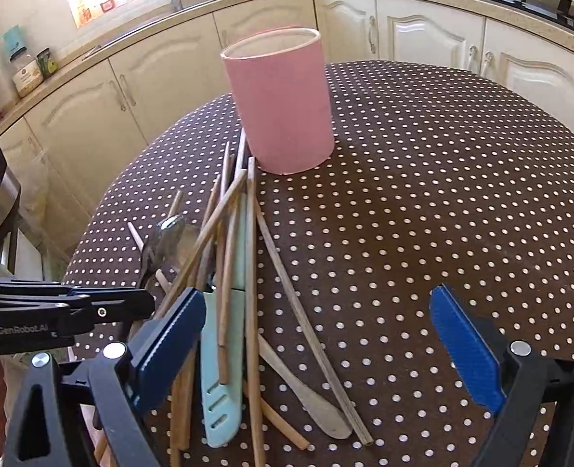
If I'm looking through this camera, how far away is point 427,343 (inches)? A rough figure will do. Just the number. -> 6
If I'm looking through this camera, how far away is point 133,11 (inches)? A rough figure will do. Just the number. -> 42
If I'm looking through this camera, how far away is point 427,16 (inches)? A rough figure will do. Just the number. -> 23
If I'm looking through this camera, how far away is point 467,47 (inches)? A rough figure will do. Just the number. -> 21
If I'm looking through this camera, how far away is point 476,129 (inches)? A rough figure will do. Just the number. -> 10
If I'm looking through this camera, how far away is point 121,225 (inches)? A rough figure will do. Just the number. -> 10
